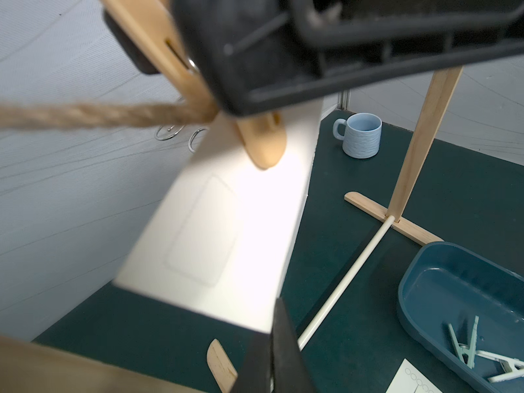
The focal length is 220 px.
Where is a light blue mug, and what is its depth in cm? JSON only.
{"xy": [365, 146], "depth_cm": 61.0}
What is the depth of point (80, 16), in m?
0.290
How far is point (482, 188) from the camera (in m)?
0.507
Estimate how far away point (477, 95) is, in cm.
57.4
